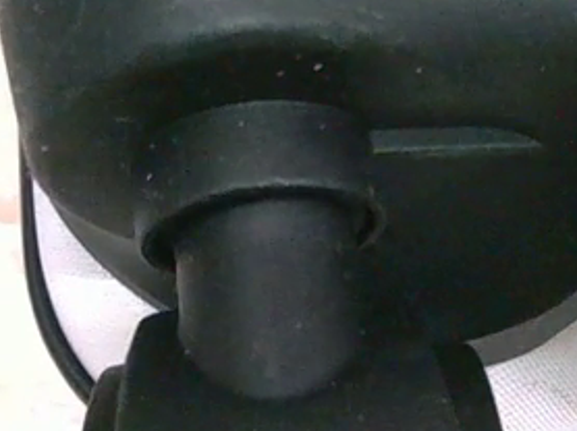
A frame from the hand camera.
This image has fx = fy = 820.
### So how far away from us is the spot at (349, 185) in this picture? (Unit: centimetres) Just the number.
7.2

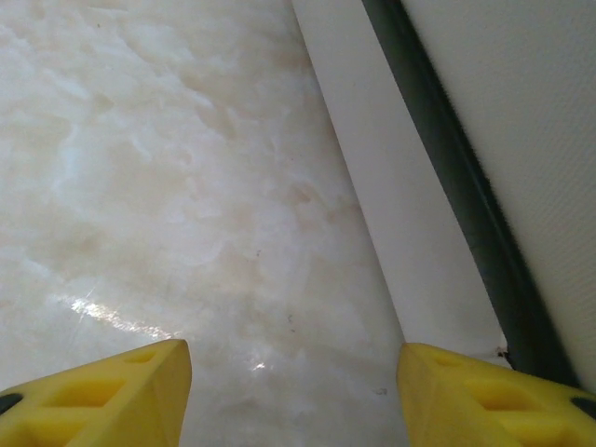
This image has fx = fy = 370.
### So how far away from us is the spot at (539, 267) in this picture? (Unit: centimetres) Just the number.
7.5

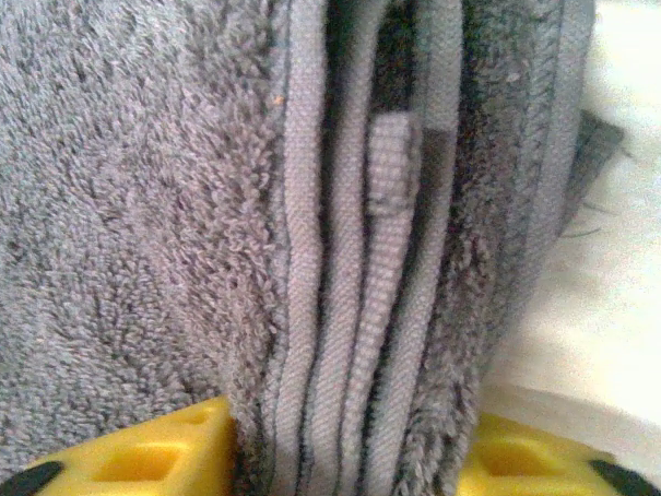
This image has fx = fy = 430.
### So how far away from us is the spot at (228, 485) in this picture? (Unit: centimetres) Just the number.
7.5

